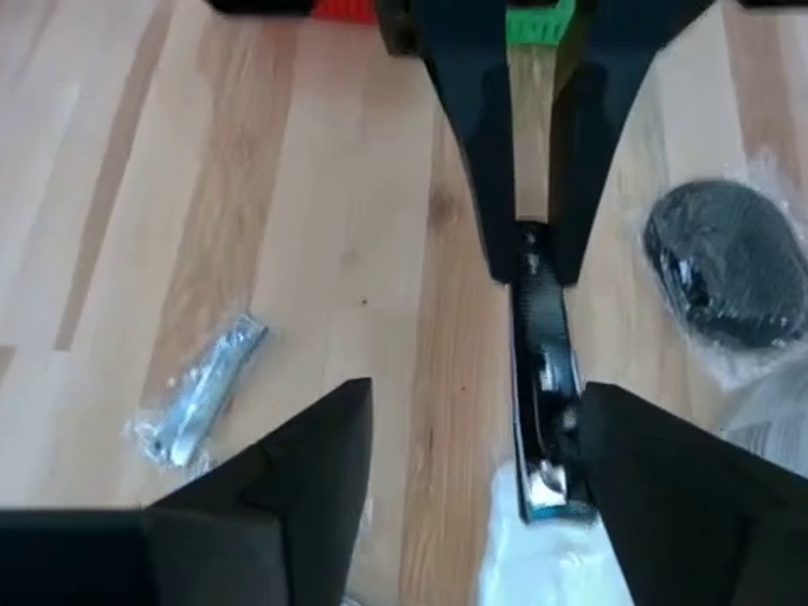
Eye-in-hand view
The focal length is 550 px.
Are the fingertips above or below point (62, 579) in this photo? above
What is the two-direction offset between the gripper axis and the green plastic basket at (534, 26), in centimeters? 5.1 centimeters to the right; 9.7 centimeters up
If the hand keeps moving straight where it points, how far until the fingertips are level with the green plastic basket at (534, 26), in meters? 0.256 meters
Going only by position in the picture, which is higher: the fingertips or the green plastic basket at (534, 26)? the green plastic basket at (534, 26)
